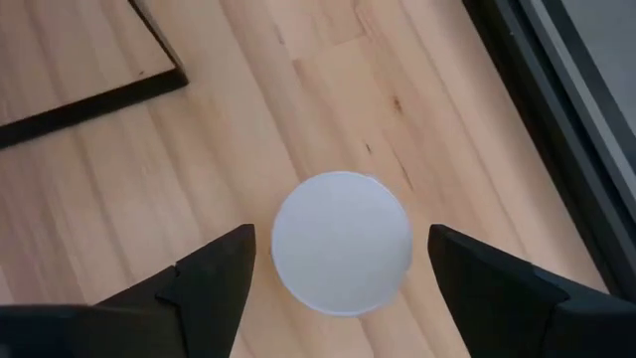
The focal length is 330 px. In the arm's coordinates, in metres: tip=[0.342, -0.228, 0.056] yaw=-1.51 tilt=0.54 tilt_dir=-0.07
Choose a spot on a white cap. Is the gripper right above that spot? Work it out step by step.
White cap: pixel (341, 232)
Where the gripper would land: (347, 236)
Gap right in the picture ≈ -0.003 m
Gap up in the picture ≈ 0.001 m
Picture right, in the arm's axes = (cos(yaw), sin(yaw)) = (cos(-1.51), sin(-1.51)) = (0.061, -0.998)
Picture up, in the arm's axes = (-sin(yaw), cos(yaw)) = (0.998, 0.061)
Move = gap right * picture right + gap up * picture up = -0.003 * (0.061, -0.998) + 0.001 * (0.998, 0.061) = (0.001, 0.003) m
Target = tip + move = (0.342, -0.228) + (0.001, 0.003) = (0.343, -0.225) m
Length of the move = sqrt(0.001^2 + 0.003^2) = 0.003 m
Lined up (within 0.02 m)? 0.003 < 0.02, so yes
